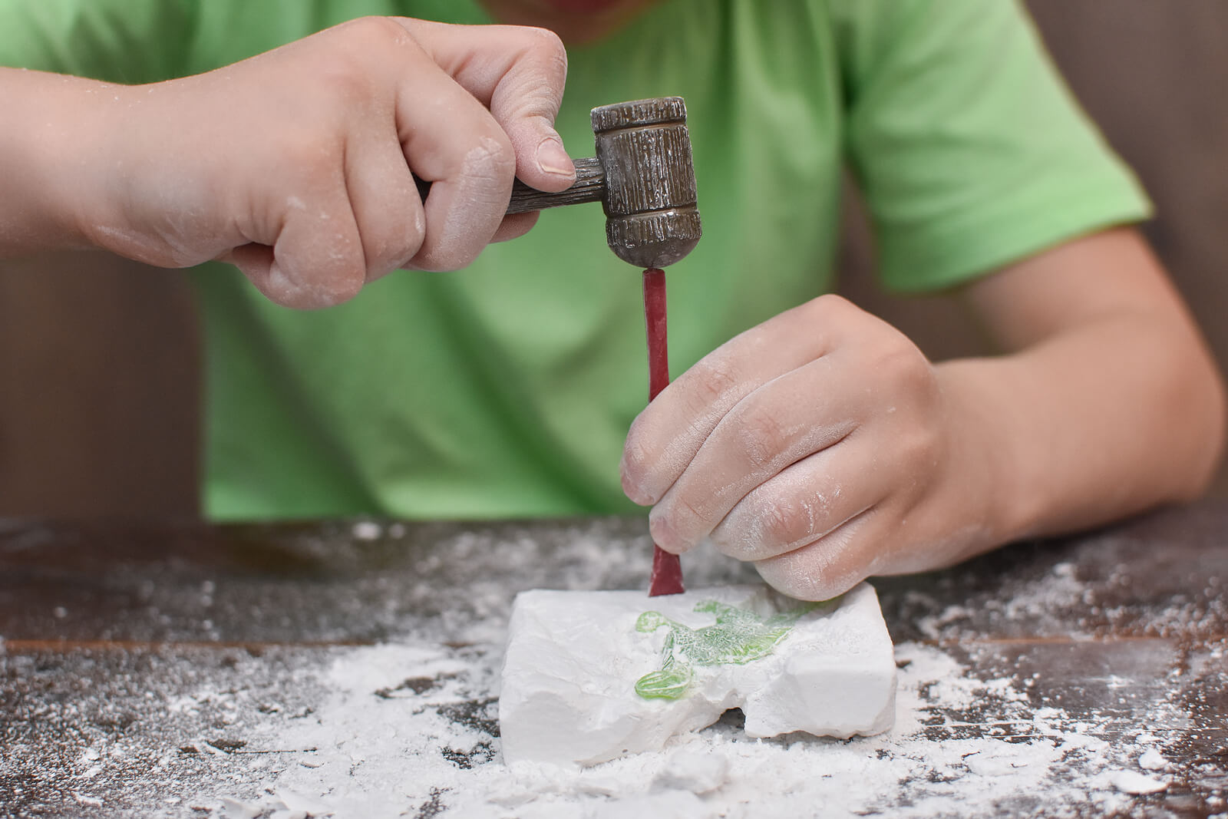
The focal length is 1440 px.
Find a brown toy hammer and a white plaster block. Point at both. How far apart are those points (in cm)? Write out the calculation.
Brown toy hammer: at (632, 180), depth ≈ 37.2 cm
White plaster block: at (613, 653), depth ≈ 37.8 cm
Offset in the image plane ≈ 12.3 cm
Depth offset = 37.8 - 37.2 = 0.6 cm
Distance = √(offset in the image plane² + depth offset²) = √(12.3² + 0.6²) = 12.3 cm
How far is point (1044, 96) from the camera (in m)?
0.563
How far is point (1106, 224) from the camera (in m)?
0.542
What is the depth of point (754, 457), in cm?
37.9
